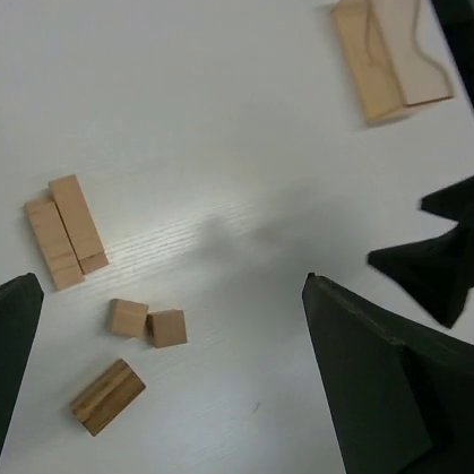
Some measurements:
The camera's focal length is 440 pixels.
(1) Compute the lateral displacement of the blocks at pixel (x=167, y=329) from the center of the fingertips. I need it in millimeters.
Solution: 12 millimeters to the left to line up with the blocks at pixel (x=167, y=329).
